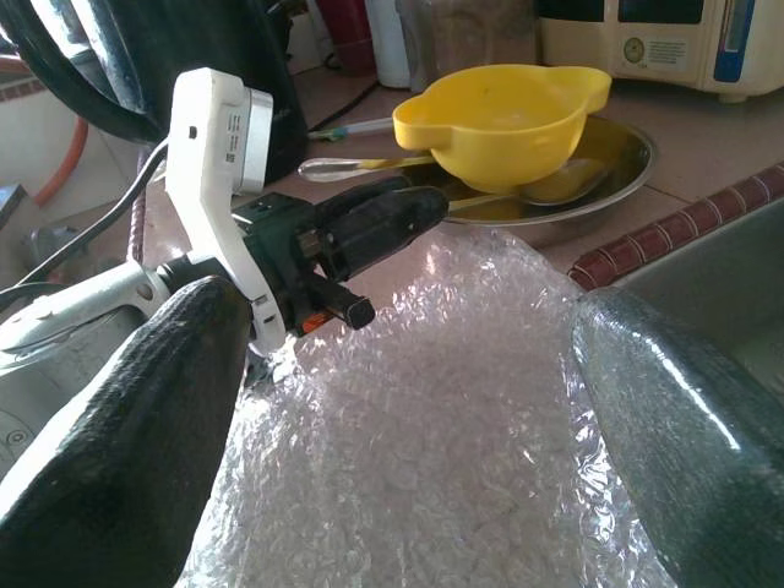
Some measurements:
(1) Say which is more distant from the camera: the small metal bowl at (x=625, y=147) or the bubble wrap at (x=418, y=450).
(A) the bubble wrap (B) the small metal bowl
Solution: B
(2) Planning a pinch grasp on the yellow bowl at (x=532, y=101): how wide is it?
(A) 5.2 cm (B) 10.8 cm (C) 22.5 cm
Solution: B
(3) need distance the yellow bowl at (x=532, y=101) to the bubble wrap at (x=418, y=450)
(A) 12.1 cm (B) 113.4 cm (C) 53.8 cm (D) 25.5 cm
Solution: D
(4) The yellow bowl at (x=532, y=101) — depth?
(A) 59.5 cm (B) 18.0 cm (C) 32.7 cm
Solution: C
